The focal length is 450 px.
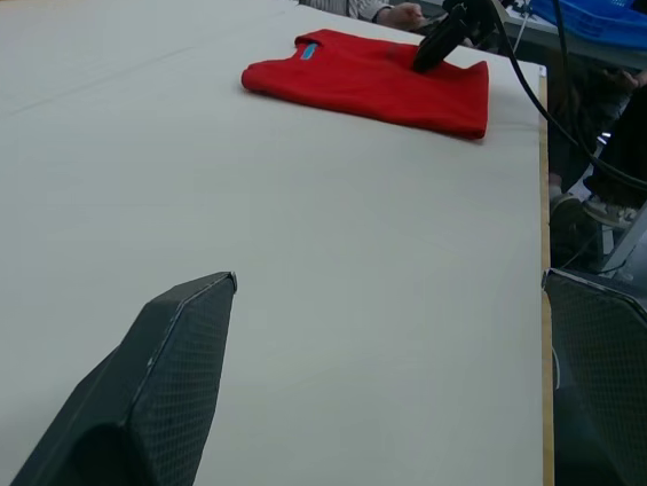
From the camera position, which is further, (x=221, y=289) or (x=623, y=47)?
(x=623, y=47)

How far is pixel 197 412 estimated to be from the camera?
0.076 metres

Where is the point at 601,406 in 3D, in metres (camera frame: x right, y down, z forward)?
(0.048, 0.028, 0.075)

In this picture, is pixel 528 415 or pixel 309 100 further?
pixel 309 100

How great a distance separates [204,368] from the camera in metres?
0.080

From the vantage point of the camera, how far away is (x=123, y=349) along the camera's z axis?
2.60 inches

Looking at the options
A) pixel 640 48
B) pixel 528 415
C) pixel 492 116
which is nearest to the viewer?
pixel 528 415

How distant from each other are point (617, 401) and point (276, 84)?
401 mm

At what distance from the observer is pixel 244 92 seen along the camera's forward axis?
42.5 cm

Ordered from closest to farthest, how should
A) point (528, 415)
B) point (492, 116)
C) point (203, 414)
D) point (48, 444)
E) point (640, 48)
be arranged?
point (48, 444) < point (203, 414) < point (528, 415) < point (492, 116) < point (640, 48)

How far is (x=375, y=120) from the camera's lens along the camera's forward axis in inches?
16.10

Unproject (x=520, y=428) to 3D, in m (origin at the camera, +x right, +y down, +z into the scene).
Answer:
(0.081, 0.076, 0.180)

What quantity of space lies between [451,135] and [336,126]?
0.352 ft

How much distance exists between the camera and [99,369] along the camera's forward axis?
0.064m

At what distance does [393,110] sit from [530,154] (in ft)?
0.430

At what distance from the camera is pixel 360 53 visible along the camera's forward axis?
0.536 metres

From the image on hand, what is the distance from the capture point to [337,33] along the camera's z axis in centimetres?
59.1

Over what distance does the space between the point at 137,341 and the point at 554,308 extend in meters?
0.081

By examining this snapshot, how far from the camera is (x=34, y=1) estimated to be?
57.4cm

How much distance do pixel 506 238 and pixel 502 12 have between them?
1.004 ft

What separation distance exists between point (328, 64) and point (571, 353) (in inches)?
18.24

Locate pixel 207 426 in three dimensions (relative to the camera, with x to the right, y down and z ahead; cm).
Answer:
(-2.1, 3.4, 8.2)

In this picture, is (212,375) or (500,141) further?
(500,141)
